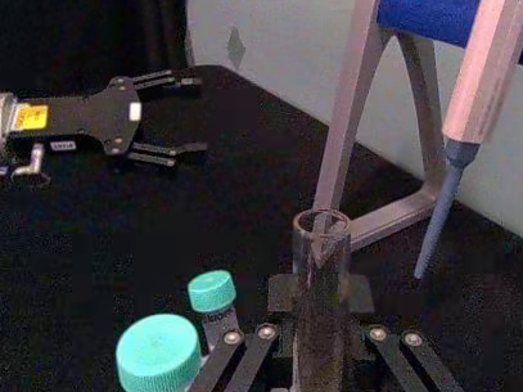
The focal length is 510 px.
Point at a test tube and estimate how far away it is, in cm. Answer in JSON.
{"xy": [311, 360], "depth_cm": 14.3}
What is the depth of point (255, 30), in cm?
79.6
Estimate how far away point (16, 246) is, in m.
0.463
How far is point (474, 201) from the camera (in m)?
0.498
